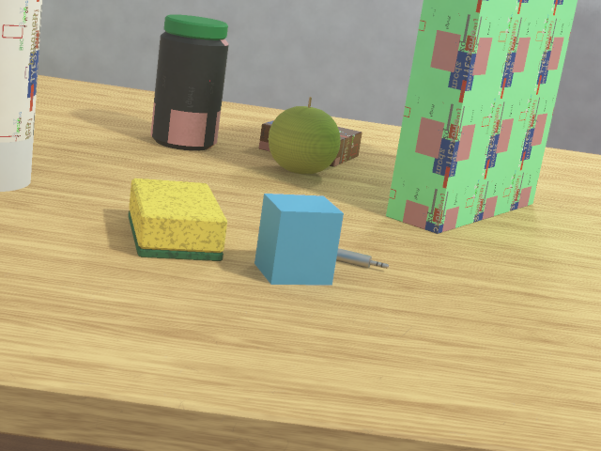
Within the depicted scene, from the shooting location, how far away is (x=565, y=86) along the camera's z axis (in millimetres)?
3805

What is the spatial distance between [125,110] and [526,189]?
0.46 metres

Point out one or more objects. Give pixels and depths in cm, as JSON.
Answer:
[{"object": "plug", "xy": [358, 259], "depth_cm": 73.0}, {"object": "jar", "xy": [190, 83], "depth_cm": 97.3}]

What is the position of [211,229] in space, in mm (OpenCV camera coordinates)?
(-62, 3, 692)

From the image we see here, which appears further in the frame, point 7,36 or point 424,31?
point 424,31

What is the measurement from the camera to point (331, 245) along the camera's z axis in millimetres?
678

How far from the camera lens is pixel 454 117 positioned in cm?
81.5

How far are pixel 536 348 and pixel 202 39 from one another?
0.49 meters

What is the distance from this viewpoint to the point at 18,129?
778 mm

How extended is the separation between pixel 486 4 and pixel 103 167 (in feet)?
1.19

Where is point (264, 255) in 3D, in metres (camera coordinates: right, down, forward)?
(-0.025, 0.020, 0.688)

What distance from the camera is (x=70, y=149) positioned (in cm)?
93.7

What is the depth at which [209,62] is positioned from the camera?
973 mm

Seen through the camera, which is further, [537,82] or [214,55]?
[214,55]

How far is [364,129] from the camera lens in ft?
4.05

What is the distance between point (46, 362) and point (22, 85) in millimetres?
319

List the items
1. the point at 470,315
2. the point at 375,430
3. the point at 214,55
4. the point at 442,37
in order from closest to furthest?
1. the point at 375,430
2. the point at 470,315
3. the point at 442,37
4. the point at 214,55

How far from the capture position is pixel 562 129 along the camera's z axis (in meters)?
3.85
